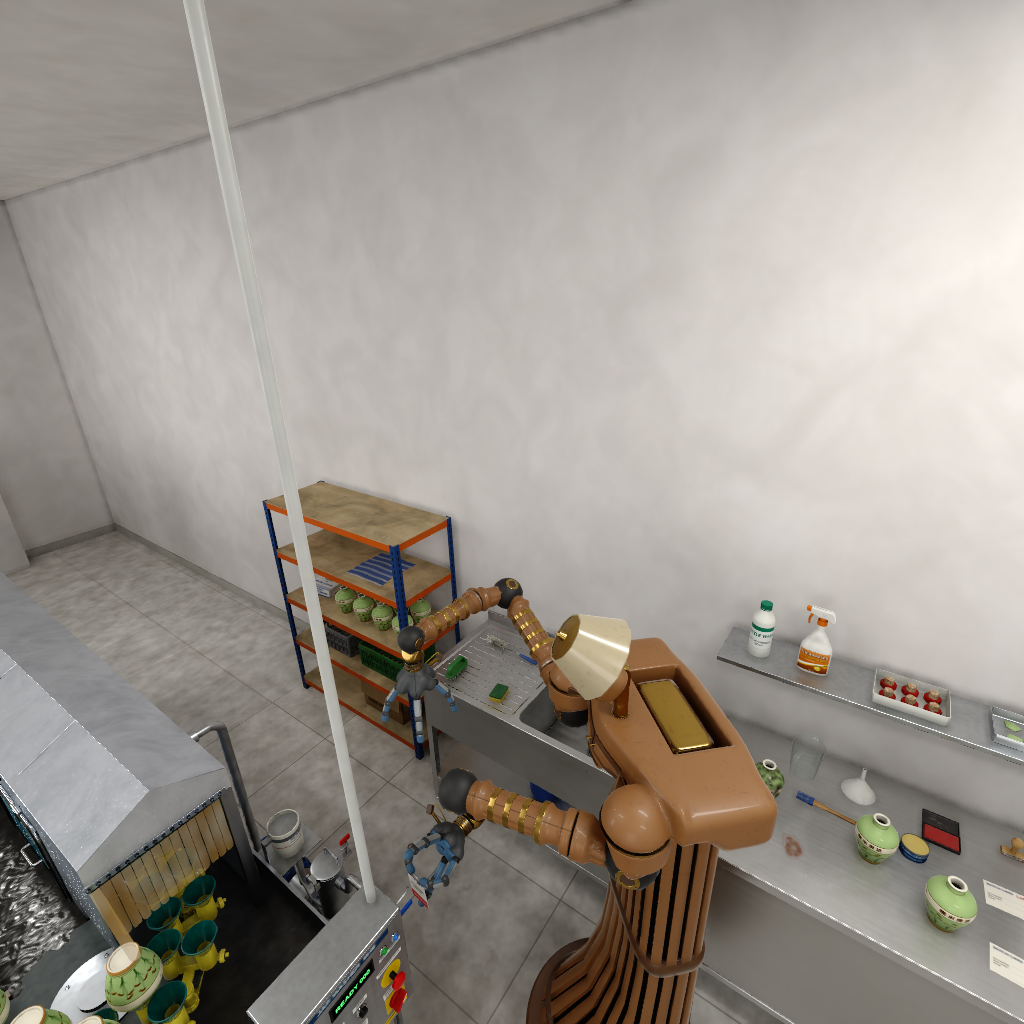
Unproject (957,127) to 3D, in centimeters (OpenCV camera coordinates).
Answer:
(120.5, -104.0, 147.4)

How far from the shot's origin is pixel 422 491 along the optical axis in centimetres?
323.4

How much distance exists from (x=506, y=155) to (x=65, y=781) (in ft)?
8.849

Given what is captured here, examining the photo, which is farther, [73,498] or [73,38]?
[73,498]

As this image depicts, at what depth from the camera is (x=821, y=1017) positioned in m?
1.936

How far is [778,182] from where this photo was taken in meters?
1.742

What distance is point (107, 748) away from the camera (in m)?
1.691

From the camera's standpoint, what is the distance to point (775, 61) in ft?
5.401

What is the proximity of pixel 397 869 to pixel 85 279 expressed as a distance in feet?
18.159

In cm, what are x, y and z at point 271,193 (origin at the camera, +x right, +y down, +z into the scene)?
(-137.9, -182.6, 312.5)

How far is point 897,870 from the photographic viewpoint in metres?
1.854

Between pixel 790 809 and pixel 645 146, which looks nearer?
pixel 645 146

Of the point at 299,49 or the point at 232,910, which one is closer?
the point at 232,910

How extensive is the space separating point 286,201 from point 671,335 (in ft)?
7.812

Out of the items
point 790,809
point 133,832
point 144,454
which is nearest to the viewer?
point 133,832

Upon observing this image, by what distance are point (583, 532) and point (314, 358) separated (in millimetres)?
2045

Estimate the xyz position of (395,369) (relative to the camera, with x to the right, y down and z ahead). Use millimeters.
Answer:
(-646, -790, 3022)

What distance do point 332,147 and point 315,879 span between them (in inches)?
128.28

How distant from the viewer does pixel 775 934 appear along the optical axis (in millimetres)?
1931

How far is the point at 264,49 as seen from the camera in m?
2.105

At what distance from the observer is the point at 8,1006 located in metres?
1.400

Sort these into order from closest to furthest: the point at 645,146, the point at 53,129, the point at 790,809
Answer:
the point at 645,146
the point at 790,809
the point at 53,129

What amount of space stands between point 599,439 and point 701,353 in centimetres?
56.6
